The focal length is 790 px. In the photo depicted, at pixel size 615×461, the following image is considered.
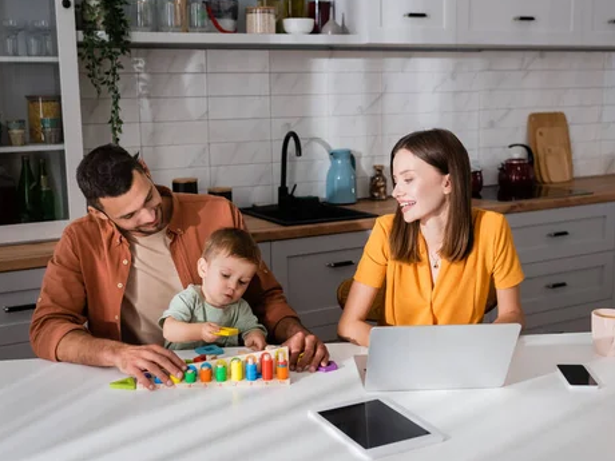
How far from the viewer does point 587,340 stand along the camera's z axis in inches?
73.4

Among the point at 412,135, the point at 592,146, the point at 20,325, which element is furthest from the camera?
the point at 592,146

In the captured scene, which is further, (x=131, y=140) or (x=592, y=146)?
(x=592, y=146)

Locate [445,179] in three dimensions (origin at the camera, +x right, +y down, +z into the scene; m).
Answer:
(0.35, -0.13, 1.99)

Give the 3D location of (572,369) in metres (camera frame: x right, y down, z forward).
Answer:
(0.55, 0.29, 1.64)

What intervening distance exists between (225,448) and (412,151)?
96cm

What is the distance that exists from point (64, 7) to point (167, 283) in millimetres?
1287

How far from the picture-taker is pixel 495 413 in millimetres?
1461

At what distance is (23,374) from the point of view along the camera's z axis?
1677mm

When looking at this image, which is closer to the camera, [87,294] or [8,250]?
[87,294]

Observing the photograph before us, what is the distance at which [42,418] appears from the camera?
1.45 meters

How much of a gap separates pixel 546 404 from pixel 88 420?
2.80 ft

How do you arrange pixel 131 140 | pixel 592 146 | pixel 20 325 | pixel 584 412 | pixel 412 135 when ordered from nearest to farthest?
pixel 584 412 < pixel 412 135 < pixel 20 325 < pixel 131 140 < pixel 592 146

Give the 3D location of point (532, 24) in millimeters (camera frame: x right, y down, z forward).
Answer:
(1089, -995, 3837)

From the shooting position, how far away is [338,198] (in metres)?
3.70

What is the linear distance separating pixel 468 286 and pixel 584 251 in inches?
79.2

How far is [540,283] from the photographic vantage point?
3.79 metres

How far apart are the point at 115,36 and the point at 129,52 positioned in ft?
0.96

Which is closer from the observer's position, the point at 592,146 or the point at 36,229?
the point at 36,229

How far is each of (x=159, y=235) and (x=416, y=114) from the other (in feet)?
7.27

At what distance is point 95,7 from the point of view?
117 inches

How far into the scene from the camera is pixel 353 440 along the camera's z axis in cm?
134

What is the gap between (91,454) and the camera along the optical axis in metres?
1.30
